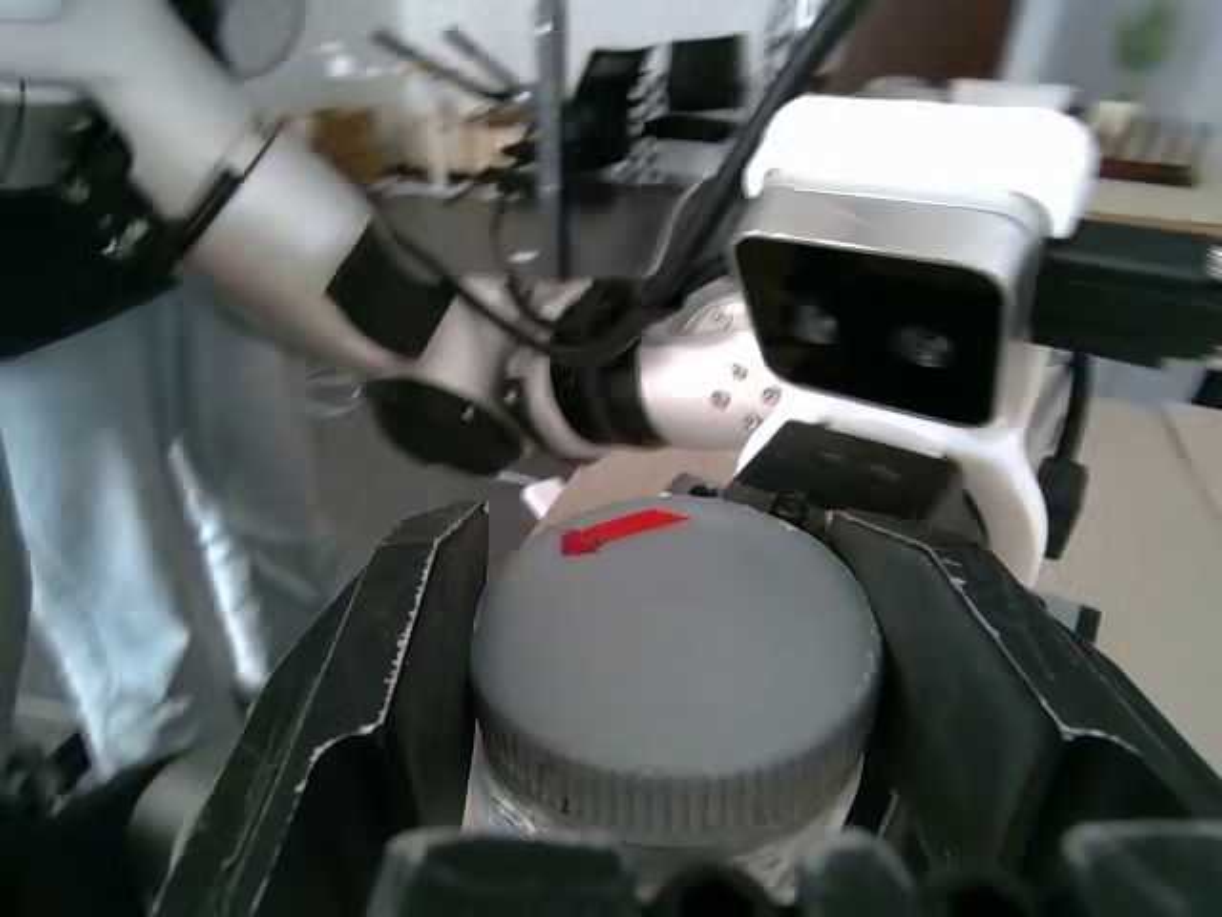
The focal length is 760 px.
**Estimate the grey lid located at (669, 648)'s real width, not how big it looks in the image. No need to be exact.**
4cm.

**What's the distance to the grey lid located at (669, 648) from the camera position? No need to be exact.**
8cm.

